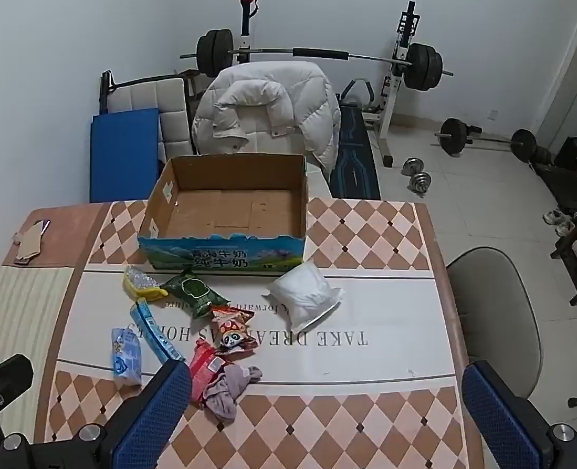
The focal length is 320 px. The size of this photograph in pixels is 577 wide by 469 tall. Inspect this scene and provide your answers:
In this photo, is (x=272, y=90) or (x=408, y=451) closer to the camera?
(x=408, y=451)

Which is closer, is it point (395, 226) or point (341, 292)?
point (341, 292)

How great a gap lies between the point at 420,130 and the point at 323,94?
61.68 inches

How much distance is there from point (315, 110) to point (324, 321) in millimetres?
921

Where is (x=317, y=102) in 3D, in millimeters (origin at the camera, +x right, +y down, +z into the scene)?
(105, -532, 1220)

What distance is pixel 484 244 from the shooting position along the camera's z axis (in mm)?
1645

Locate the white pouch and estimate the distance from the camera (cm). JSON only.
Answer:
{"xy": [306, 296], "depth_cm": 56.9}

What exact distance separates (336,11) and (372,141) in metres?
0.988

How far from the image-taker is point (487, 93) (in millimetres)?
2104

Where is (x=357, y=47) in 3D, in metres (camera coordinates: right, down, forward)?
(0.443, -1.336, 1.982)

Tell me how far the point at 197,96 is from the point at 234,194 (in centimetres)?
149.9

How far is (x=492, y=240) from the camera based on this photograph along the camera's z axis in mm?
1672

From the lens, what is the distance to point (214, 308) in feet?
1.888

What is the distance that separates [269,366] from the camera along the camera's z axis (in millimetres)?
538

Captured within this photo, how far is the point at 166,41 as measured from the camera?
5.418 feet

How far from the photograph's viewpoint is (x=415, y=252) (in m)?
0.703

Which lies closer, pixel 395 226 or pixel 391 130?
pixel 395 226

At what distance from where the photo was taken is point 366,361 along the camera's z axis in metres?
0.542
